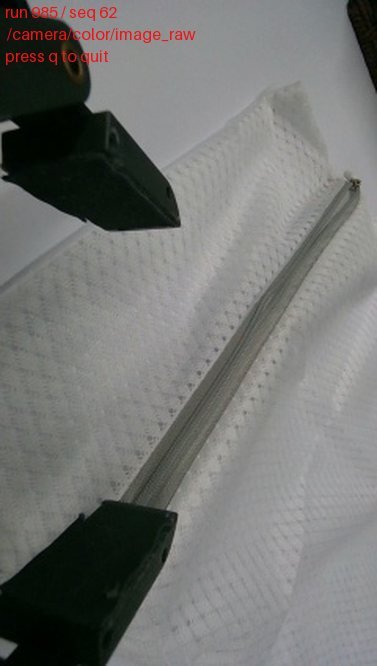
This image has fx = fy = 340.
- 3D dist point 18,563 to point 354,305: 24.3 centimetres
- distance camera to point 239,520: 16.2 centimetres
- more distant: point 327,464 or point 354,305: point 354,305
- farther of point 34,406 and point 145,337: point 145,337
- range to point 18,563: 10.5 centimetres
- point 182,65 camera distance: 16.8 centimetres
